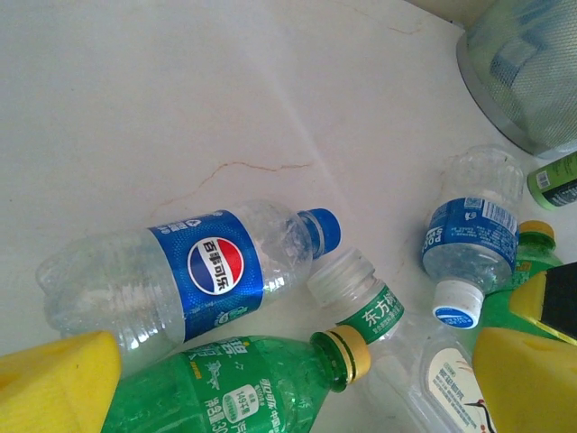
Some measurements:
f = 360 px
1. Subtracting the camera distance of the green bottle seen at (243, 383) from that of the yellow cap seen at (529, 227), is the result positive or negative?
positive
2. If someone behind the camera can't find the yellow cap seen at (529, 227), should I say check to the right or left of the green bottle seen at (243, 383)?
right
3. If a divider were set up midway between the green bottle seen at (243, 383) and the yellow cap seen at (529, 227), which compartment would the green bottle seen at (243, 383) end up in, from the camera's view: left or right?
left
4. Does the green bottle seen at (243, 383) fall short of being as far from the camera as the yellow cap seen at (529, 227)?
yes
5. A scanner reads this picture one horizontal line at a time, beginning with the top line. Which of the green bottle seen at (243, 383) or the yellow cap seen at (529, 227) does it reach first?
the yellow cap
